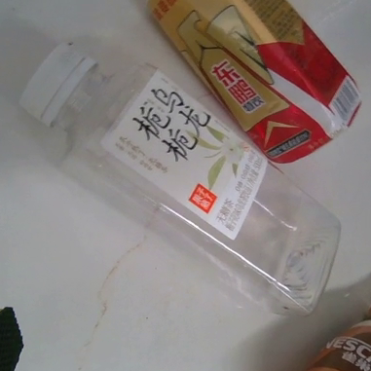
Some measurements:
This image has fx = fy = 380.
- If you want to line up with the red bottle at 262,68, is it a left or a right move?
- right
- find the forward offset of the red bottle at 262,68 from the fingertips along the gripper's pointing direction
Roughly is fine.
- around 16 cm
